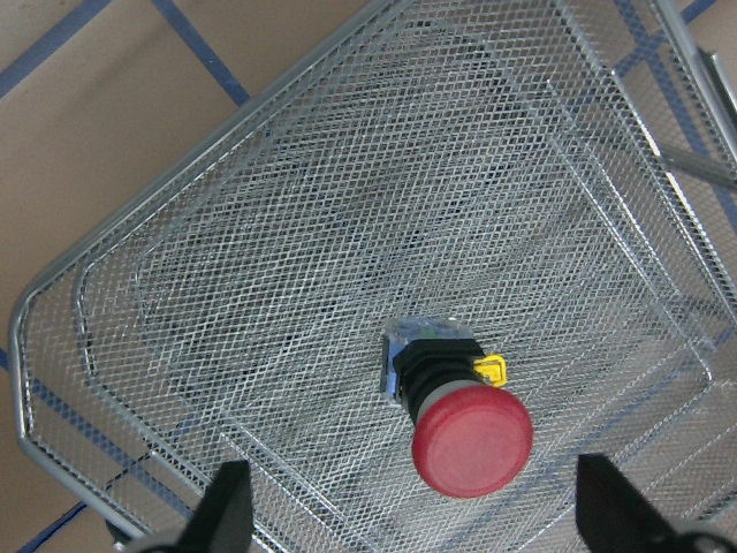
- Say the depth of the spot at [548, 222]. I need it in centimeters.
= 29.8
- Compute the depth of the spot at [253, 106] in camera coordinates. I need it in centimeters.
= 18.9
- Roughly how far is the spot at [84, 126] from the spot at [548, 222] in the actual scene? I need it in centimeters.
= 28.5
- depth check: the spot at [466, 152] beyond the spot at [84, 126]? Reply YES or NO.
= NO
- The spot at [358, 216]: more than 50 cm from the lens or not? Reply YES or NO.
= NO
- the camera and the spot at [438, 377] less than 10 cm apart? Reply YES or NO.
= NO
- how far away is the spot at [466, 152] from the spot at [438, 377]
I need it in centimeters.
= 14.0
